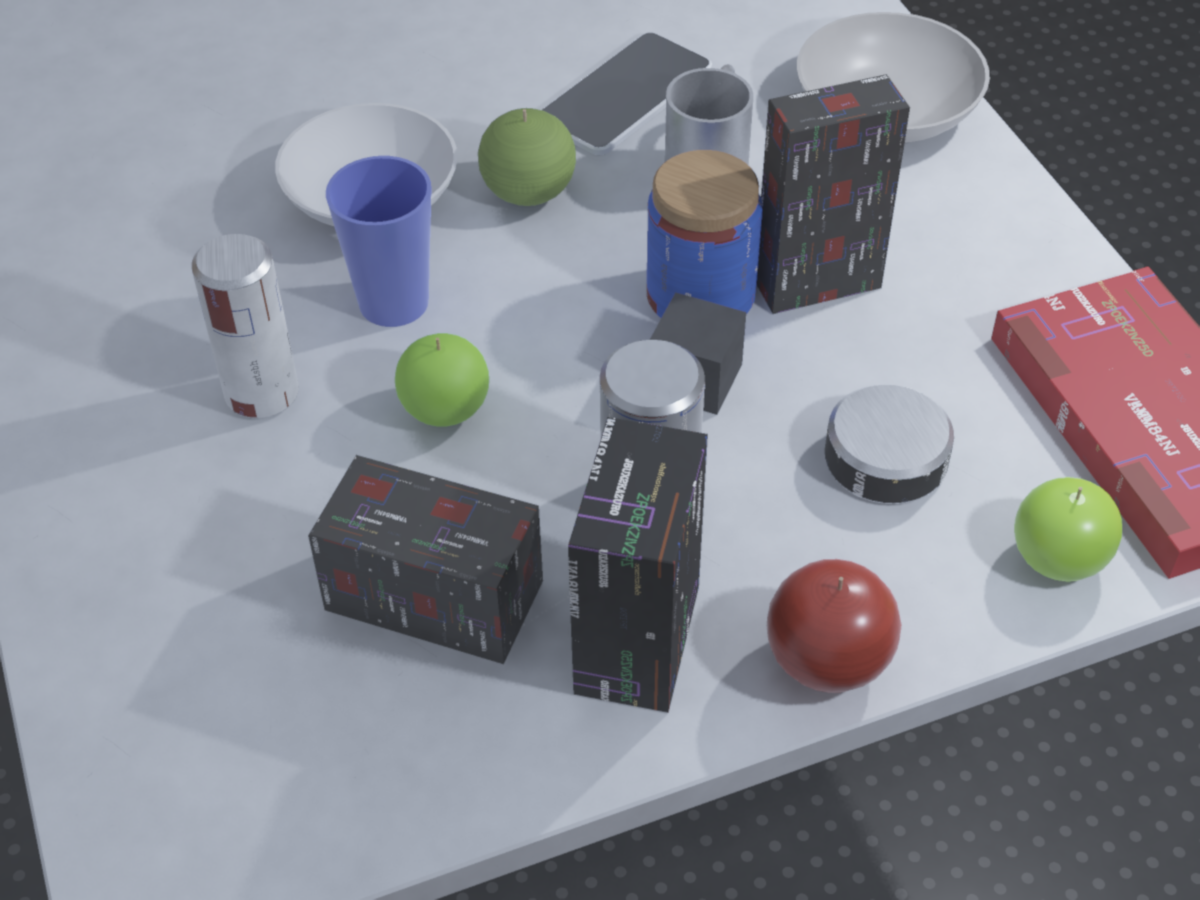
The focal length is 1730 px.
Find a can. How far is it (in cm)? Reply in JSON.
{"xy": [888, 444], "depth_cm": 116.2}
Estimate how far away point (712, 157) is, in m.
1.236
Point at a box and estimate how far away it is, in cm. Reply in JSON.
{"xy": [428, 558], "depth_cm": 104.6}
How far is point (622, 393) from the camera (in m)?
1.076
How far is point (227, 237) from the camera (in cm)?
115.5
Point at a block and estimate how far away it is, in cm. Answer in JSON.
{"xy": [707, 342], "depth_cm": 120.0}
